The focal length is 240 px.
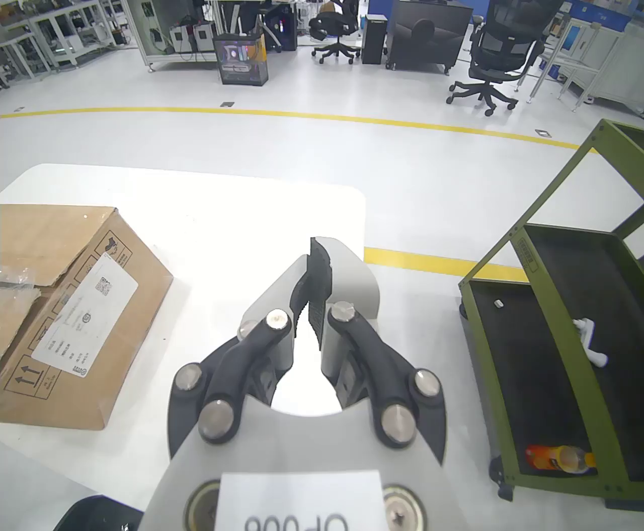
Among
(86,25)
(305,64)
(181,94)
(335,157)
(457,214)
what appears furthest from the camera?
(86,25)

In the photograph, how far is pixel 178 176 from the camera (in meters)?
0.510

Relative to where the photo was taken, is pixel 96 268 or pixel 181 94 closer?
pixel 96 268

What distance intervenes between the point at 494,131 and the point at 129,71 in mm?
3372

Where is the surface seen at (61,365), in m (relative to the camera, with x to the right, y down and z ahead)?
(-0.247, 0.109, 0.220)

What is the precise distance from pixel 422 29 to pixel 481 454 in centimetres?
305.0

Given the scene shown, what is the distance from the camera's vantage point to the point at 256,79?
2068 millimetres

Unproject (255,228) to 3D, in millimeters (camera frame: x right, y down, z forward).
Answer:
(-104, -49, 437)

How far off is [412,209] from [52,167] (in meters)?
1.402

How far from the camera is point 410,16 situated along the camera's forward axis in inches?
79.46

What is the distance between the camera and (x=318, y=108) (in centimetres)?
187.7

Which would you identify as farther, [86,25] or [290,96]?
[86,25]

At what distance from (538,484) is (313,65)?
3161 mm

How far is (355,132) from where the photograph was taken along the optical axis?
5.601 feet

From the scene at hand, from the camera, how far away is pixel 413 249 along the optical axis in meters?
1.165

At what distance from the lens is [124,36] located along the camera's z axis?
8.383 feet

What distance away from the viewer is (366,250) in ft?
3.785

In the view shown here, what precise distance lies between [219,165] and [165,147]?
431mm

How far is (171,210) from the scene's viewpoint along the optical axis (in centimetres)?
45.7

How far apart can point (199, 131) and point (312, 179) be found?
0.923 m

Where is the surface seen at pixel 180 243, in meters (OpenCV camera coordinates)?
(-0.229, -0.021, 0.416)

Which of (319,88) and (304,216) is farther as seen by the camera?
(319,88)

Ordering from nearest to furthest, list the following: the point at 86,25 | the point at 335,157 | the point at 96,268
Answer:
the point at 96,268 → the point at 335,157 → the point at 86,25
